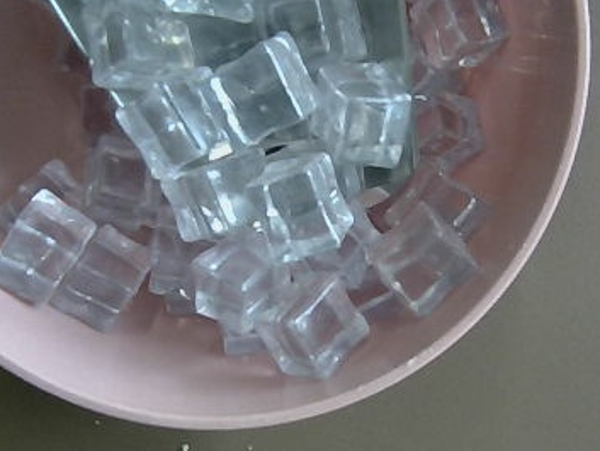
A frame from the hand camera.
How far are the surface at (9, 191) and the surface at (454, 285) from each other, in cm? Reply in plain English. That's roughly 14.7 cm.
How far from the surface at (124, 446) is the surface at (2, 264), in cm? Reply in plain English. Somewhere around 10.3 cm.
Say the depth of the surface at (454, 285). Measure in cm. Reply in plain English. Its depth is about 22.6 cm.
